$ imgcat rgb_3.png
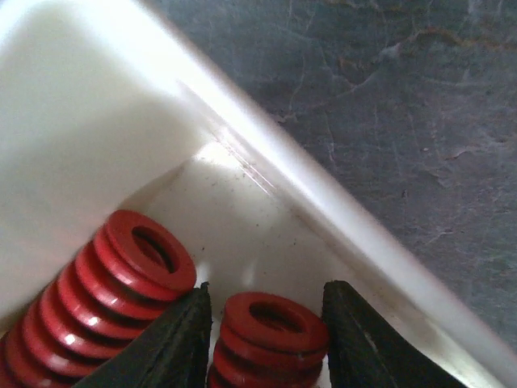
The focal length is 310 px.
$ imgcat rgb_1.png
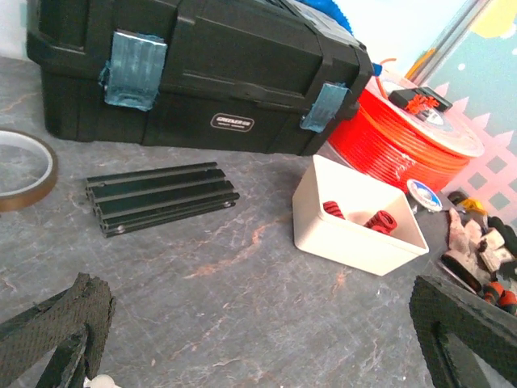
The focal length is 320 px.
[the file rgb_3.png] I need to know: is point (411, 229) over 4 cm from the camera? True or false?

true

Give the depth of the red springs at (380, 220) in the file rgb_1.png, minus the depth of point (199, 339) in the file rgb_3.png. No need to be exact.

32 cm

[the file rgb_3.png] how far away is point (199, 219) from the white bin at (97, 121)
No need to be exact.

5 cm

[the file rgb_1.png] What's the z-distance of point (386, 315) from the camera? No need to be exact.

38 cm

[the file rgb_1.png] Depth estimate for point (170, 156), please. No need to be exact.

39 cm

